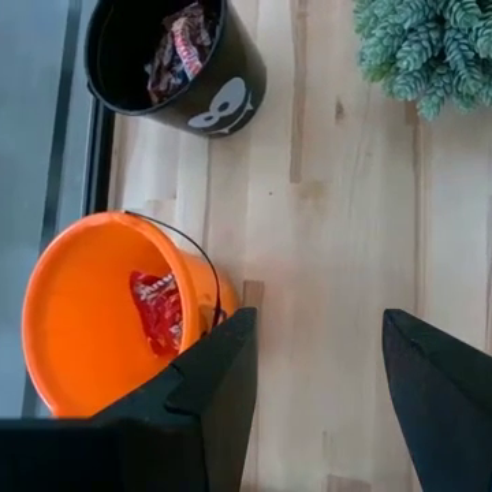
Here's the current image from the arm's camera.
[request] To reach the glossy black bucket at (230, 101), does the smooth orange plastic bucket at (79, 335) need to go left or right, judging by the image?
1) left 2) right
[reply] 2) right
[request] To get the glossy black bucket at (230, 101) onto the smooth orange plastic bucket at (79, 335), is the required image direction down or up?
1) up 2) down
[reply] 2) down
